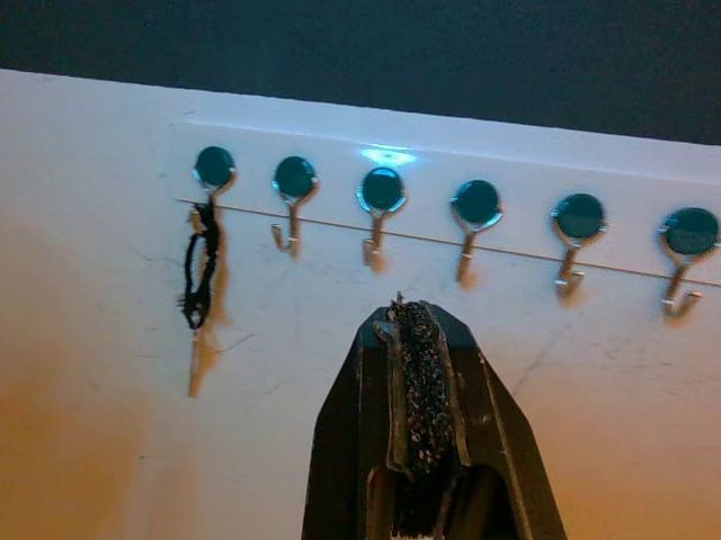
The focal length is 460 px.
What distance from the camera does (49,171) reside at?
24.0cm

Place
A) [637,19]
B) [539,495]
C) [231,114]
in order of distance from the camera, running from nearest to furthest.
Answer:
[539,495], [637,19], [231,114]

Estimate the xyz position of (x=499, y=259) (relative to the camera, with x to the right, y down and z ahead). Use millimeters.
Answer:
(57, -2, 188)

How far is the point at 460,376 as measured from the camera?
0.258 ft

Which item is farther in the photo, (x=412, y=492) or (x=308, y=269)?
(x=308, y=269)

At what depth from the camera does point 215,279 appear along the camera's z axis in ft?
0.729

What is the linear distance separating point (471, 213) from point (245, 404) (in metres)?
0.140

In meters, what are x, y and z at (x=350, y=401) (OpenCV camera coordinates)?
(-0.001, 0.023, 0.079)

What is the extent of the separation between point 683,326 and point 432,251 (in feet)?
0.322

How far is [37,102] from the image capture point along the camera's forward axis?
0.238 metres

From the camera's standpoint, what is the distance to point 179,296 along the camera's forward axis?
0.228 meters

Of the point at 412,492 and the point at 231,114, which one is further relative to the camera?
the point at 231,114

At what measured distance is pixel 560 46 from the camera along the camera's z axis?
17.8 centimetres

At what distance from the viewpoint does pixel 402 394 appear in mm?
77

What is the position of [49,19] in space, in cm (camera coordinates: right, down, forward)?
(-15.6, -12.3, 23.3)

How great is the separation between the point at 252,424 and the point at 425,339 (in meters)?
0.165

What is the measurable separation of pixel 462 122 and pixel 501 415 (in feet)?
0.466

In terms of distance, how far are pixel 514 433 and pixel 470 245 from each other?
12.5 cm

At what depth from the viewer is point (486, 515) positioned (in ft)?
0.223

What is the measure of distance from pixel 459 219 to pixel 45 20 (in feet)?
0.750

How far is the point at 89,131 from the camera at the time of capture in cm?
23.2

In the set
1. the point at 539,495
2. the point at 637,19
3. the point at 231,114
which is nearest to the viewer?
the point at 539,495
